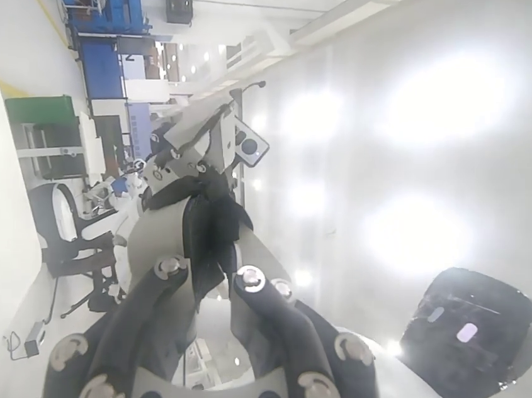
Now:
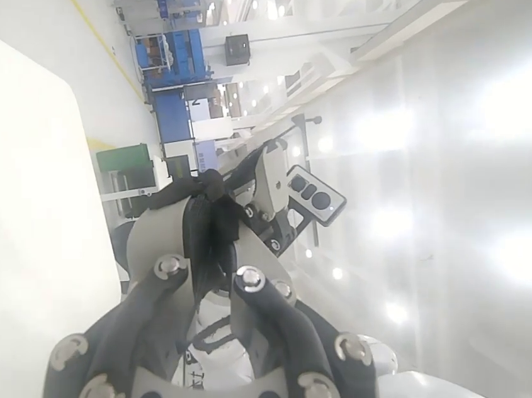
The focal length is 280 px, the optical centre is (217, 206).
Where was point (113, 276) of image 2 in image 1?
[31, 241]
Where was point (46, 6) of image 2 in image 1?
out of view
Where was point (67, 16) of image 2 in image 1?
out of view
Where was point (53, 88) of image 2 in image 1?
out of view
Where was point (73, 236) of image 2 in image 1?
out of view
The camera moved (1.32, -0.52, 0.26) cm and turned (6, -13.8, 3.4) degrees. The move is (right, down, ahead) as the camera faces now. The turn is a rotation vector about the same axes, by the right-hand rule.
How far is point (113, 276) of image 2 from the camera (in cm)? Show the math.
In image 1: (31, 241)
Lens distortion: small
Corrected for the turn = (31, 241) rotated by (-6, 13.8, -3.4) degrees = (117, 274)
Disparity in x = 117 − 113 = 4 px, too small to triangulate
Depth by eye ≈ 76.9 cm
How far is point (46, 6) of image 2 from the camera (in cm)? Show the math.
In image 1: out of view, so can't triangulate
Depth by eye ≈ 219.3 cm
